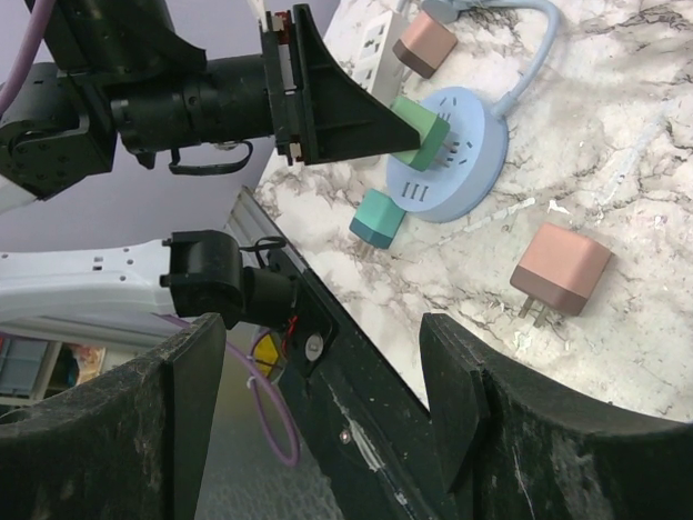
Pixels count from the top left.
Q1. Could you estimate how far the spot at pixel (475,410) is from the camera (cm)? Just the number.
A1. 9.1

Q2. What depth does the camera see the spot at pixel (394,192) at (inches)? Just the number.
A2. 16.3

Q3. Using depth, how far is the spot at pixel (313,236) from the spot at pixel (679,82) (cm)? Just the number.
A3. 38.0

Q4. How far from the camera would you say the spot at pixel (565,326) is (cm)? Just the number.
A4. 29.7

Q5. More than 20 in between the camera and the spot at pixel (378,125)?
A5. No

